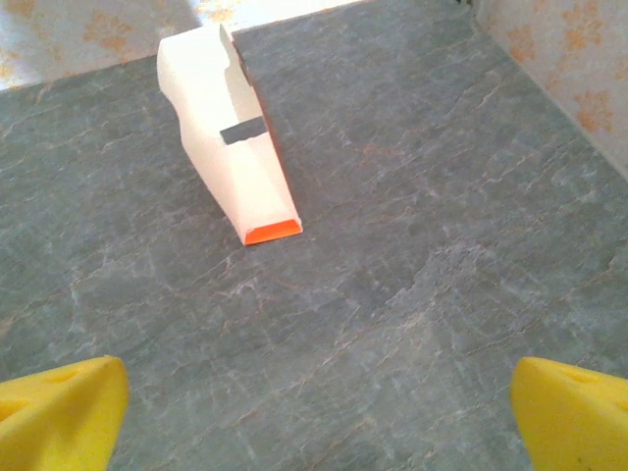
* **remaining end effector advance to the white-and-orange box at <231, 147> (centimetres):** 21.2
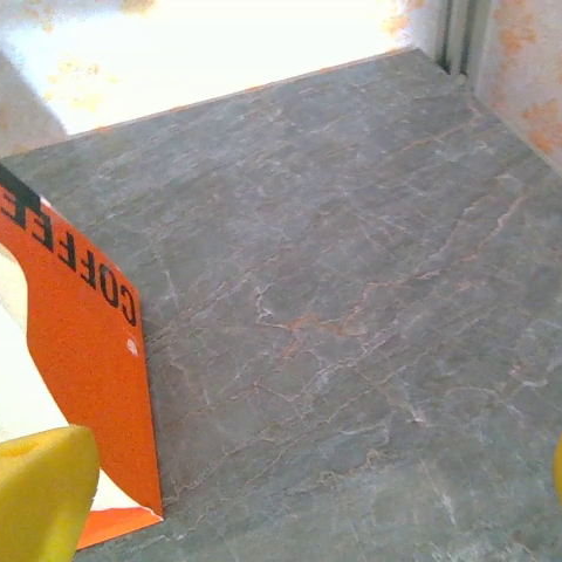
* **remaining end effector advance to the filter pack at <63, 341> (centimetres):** 7.5
